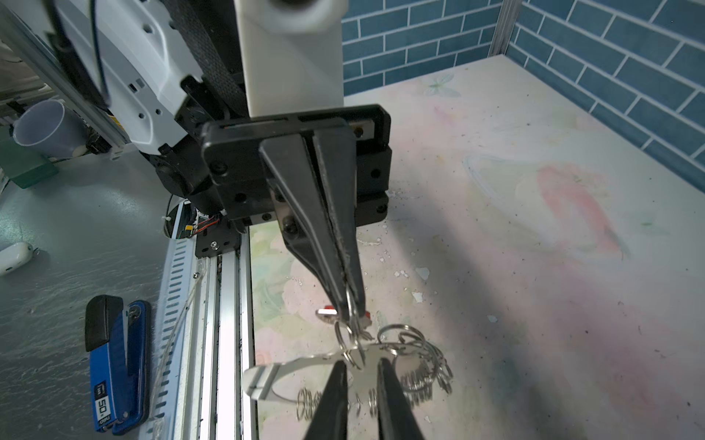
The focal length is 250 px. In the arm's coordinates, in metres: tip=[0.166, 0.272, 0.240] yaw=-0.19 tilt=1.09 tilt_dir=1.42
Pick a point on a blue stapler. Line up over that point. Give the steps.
Blue stapler: pixel (116, 326)
Going straight down, the gripper lands at: (373, 404)
Offset right in the image ~ -0.327 m
Offset up in the image ~ 0.074 m
Image right, in the arm's axes = (cos(yaw), sin(yaw)) = (cos(-0.19), sin(-0.19)) = (0.982, -0.189)
Image up, in the arm's axes = (-sin(yaw), cos(yaw)) = (0.189, 0.982)
Move = offset right * image right + offset up * image up = -0.327 * (0.982, -0.189) + 0.074 * (0.189, 0.982) = (-0.307, 0.134) m
New position = tip + move = (0.166, 0.272) + (-0.307, 0.134) = (-0.141, 0.406) m
Length of the move = sqrt((-0.307)**2 + 0.134**2) = 0.335 m
Lined up before moving (within 0.02 m)? 0.335 >= 0.02, so no
